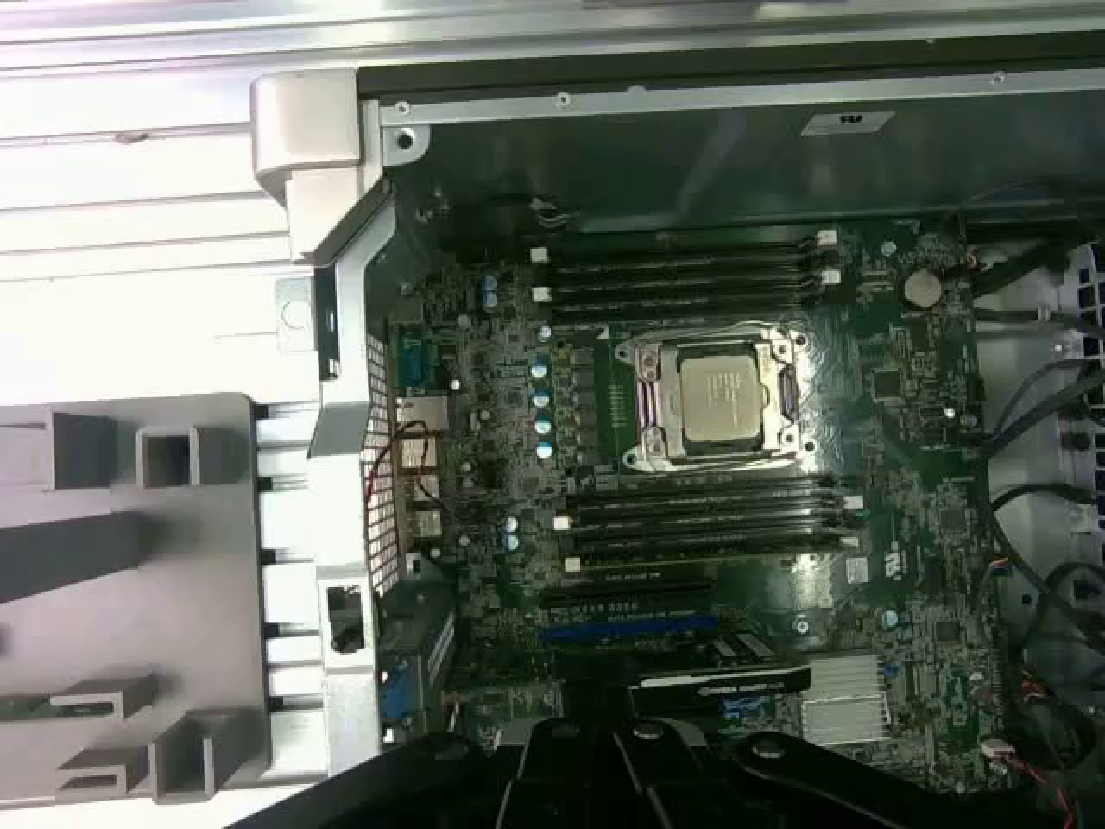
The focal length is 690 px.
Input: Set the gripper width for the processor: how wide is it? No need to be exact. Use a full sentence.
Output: To fit around the processor, the fingers should spread 4 cm.
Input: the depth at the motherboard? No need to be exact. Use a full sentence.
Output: Looking through the camera, the motherboard is about 36 cm away.
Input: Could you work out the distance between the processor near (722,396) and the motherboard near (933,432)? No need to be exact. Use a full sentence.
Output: The actual distance between the processor and the motherboard is close to 12 cm.
